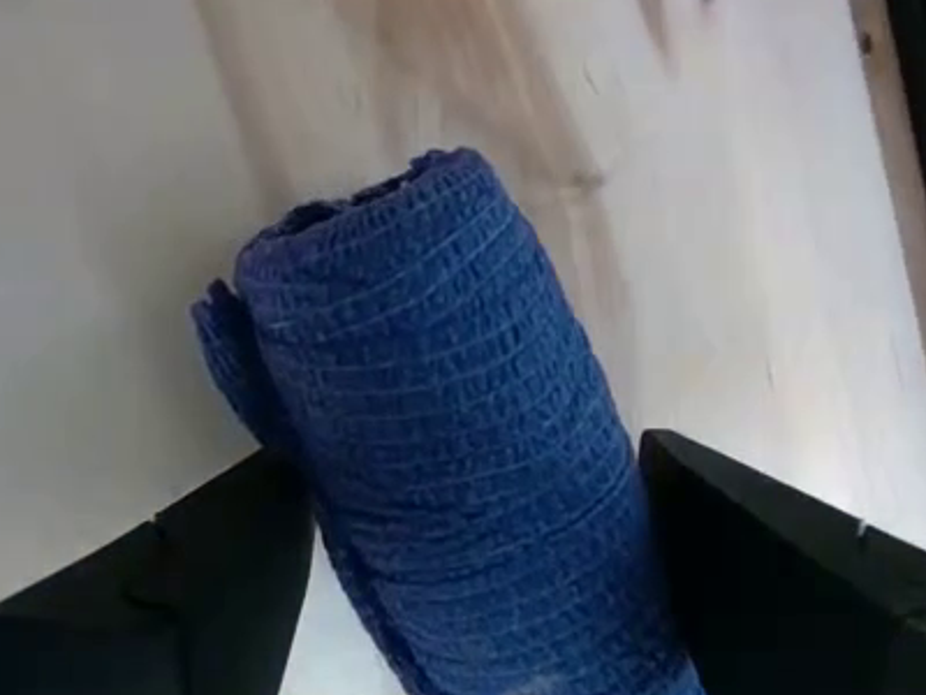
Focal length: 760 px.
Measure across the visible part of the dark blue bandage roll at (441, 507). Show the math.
Real size: about 3.9 cm
Edge pixels: (331, 561), (621, 421)
Apparent size = sqrt((621 - 331)^2 + (561 - 421)^2) = 322 px
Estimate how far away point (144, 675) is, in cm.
5.4
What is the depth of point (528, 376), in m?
0.083
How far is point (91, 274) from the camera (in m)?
0.095
